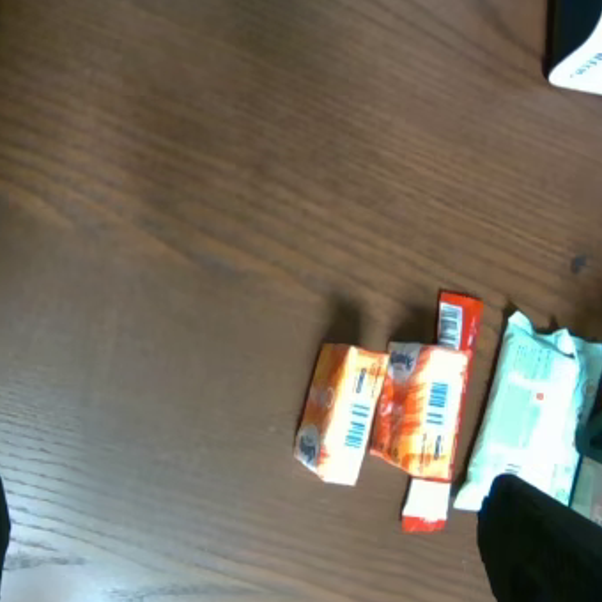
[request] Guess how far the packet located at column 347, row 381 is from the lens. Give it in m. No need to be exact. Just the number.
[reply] 0.31
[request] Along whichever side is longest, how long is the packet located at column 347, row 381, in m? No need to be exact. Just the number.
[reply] 0.07
